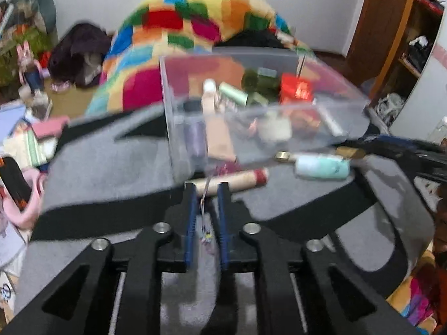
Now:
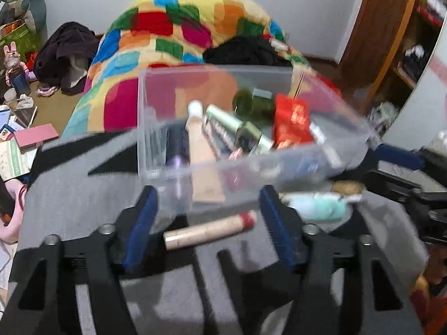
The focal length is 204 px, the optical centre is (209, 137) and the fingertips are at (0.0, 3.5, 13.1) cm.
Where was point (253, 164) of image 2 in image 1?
[261, 120]
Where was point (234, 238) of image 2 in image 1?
[248, 192]
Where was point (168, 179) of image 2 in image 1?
[187, 132]
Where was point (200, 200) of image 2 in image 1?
[215, 155]
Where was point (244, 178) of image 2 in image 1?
[254, 135]
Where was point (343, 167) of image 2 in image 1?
[344, 136]
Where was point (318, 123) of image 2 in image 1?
[321, 99]
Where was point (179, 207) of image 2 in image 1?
[197, 165]
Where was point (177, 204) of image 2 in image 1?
[195, 162]
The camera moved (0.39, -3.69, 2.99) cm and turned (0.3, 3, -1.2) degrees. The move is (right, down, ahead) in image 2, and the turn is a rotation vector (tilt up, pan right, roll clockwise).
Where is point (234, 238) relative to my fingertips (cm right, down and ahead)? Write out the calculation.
In image 1: (248, 192)
Lens distortion: too large to triangulate
Depth ≈ 16.6 cm
Right of the camera ≈ 2.3 cm
Down from the camera ≈ 9.1 cm
From the fingertips = (right, down, depth) - fingertips = (2.3, 9.1, 16.6) - (0.0, 3.5, 13.1) = (2.3, 5.6, 3.5) cm
Between the fingers? no
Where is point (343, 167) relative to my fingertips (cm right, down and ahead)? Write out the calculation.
In image 1: (344, 136)
Lens distortion: too large to triangulate
Depth ≈ 22.7 cm
Right of the camera ≈ 17.7 cm
Down from the camera ≈ 4.1 cm
From the fingertips = (right, down, depth) - fingertips = (17.7, 4.1, 22.7) - (0.0, 3.5, 13.1) = (17.7, 0.6, 9.6) cm
Between the fingers? no
